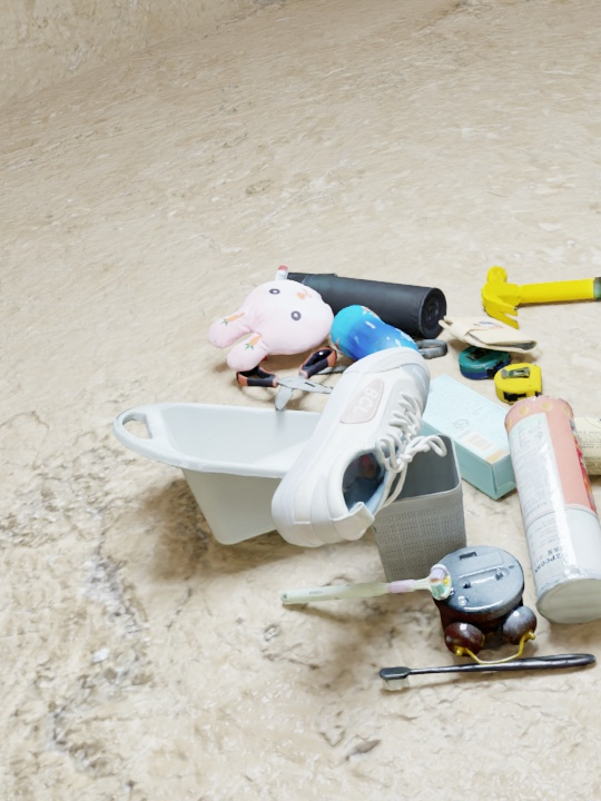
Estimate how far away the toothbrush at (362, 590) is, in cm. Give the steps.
Edge pixels: (283, 594), (452, 586)
Actual size parallel to the image plane ≈ 15.2 cm
Apparent size = √((452 − 283)² + (594 − 586)²) = 169 px
Focal length ≈ 1020 px
Depth = focal length × actual size / apparent size = 1020 × 15.2 / 169 = 91.7 cm
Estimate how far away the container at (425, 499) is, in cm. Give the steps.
Edge pixels: (415, 457), (425, 576)
Actual size parallel to the image plane ≈ 11.2 cm
Apparent size = √((425 − 415)² + (576 − 457)²) = 119 px
Depth = focal length × actual size / apparent size = 1020 × 11.2 / 119 = 96.0 cm
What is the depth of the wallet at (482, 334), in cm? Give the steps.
Edge pixels: (441, 324), (536, 341)
Actual size parallel to the image plane ≈ 11.9 cm
Apparent size = √((536 − 441)² + (341 − 324)²) = 97 px
Depth = focal length × actual size / apparent size = 1020 × 11.9 / 97 = 125.1 cm
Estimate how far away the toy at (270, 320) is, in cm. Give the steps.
Edge pixels: (226, 363), (319, 294)
Actual size parallel to the image plane ≈ 15.2 cm
Apparent size = √((319 − 226)² + (363 − 294)²) = 116 px
Depth = focal length × actual size / apparent size = 1020 × 15.2 / 116 = 133.7 cm
